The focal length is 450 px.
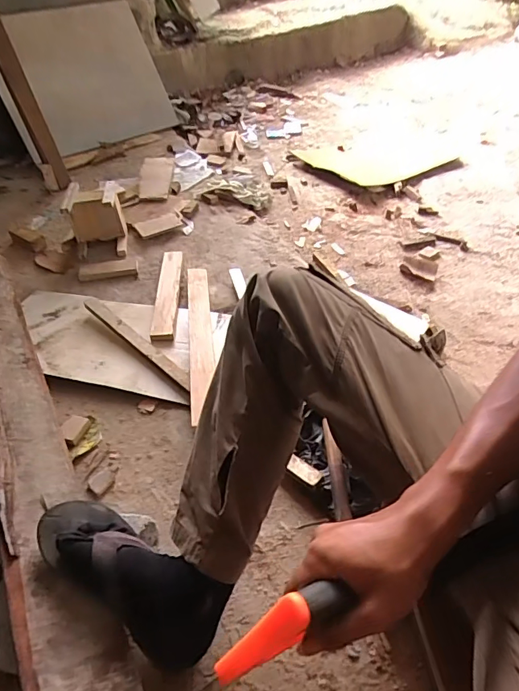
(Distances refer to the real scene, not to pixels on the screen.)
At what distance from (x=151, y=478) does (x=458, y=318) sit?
828 mm

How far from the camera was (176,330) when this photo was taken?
3.409 feet

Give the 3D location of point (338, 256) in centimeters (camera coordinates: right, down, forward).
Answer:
(23.3, -26.3, 134.0)

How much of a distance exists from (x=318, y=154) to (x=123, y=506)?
63.54 inches

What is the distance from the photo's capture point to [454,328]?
1117 mm

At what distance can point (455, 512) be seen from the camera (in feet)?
1.12

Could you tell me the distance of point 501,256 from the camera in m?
1.35

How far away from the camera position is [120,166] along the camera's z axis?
1648 mm

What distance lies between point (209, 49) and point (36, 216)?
4.914 feet

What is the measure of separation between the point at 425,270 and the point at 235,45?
6.435 feet

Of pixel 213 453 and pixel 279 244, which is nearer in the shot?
pixel 213 453

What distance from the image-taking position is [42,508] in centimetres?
65.3

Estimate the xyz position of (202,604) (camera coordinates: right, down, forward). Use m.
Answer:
(-0.071, 0.320, 0.562)

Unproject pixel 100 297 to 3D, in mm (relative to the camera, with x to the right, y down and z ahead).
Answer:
(-405, -123, 1157)

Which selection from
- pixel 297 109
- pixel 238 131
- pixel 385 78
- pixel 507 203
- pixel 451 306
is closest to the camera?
pixel 451 306

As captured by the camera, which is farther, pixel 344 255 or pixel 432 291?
pixel 344 255

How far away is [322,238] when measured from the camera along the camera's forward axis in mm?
1419

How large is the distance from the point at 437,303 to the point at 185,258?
0.69 meters

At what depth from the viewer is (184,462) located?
2.751ft

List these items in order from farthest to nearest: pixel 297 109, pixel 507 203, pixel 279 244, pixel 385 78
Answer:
pixel 385 78
pixel 297 109
pixel 507 203
pixel 279 244

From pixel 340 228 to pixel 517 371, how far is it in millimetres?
1141

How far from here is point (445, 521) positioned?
0.34 metres

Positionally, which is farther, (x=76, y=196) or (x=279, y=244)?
(x=279, y=244)
